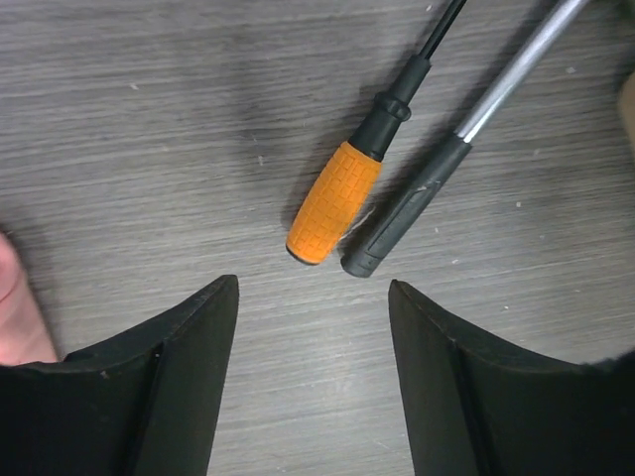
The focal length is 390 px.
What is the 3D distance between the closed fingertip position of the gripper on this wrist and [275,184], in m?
0.051

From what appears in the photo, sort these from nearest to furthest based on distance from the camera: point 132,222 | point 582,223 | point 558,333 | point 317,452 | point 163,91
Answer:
point 163,91 < point 132,222 < point 582,223 < point 558,333 < point 317,452

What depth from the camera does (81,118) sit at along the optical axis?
0.490 feet

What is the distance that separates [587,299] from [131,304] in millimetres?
264

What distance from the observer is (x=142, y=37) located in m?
0.138

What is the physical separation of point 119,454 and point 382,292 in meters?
0.166

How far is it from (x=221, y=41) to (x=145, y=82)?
3.3 cm

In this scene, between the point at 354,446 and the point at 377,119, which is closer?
the point at 377,119

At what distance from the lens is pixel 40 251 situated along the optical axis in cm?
17.7

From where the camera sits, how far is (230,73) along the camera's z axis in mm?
147

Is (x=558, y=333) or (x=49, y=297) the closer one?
(x=49, y=297)

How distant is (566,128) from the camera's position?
0.573 feet

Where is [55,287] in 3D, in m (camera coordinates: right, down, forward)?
(-0.128, 0.023, 0.188)

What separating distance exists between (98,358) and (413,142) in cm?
14.5

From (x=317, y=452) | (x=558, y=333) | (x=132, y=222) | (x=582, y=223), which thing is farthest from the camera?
(x=317, y=452)

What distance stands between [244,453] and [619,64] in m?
0.314

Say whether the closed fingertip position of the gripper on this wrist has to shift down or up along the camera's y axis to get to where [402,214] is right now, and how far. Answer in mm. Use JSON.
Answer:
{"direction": "up", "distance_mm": 28}

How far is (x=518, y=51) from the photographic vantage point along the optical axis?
0.155 m

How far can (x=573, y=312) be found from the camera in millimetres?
240

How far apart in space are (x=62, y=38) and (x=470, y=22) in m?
0.149

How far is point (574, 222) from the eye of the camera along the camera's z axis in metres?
0.203

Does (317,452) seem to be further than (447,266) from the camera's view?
Yes

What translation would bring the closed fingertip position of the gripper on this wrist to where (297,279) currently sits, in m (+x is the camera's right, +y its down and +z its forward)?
(-0.008, 0.004, 0.053)

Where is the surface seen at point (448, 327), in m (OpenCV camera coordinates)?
(0.032, 0.021, 0.093)

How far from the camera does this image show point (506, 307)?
0.757 ft

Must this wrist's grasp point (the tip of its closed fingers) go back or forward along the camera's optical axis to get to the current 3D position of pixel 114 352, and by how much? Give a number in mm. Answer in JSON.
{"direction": "back", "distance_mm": 76}

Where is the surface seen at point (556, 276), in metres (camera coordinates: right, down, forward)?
(0.138, 0.021, 0.222)
